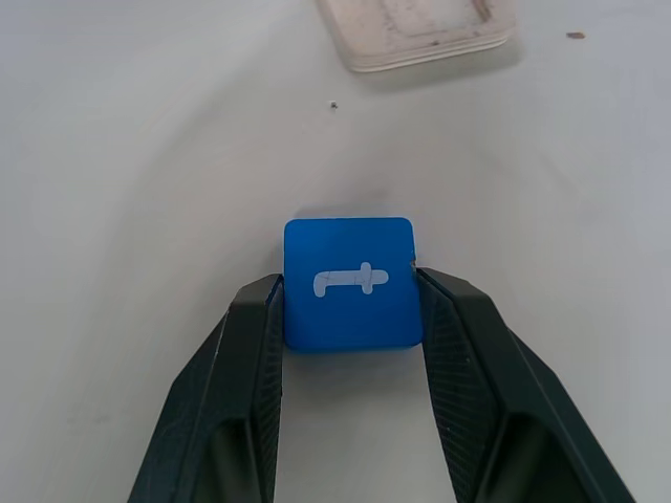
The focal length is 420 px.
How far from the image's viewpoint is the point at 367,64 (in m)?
0.130

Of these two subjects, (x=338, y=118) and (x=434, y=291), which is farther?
(x=338, y=118)

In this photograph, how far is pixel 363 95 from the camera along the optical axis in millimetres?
129

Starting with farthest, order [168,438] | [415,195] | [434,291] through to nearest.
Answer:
[415,195] → [434,291] → [168,438]

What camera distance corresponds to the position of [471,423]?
0.065 m

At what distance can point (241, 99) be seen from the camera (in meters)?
0.125

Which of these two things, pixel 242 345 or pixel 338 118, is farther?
pixel 338 118

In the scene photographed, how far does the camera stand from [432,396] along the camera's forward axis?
8.7cm

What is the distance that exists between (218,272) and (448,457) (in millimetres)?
68

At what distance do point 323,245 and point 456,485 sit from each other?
55 mm

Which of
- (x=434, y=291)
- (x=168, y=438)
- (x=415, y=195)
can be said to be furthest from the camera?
(x=415, y=195)

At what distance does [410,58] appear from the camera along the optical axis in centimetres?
13.2

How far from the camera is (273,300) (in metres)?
0.082

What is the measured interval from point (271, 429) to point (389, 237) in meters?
0.051

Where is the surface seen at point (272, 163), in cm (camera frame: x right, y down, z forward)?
(-1.6, -2.5, 11.8)

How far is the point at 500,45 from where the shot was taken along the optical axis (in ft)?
0.457

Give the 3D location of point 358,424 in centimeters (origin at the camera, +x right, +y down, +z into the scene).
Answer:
(0.7, 4.0, 9.6)

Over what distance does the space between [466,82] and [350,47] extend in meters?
0.039

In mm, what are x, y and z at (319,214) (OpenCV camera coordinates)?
(-3, -10, 115)

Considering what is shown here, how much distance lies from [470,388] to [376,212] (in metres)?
0.062

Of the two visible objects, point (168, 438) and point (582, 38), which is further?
point (582, 38)

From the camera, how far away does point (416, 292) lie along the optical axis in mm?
96
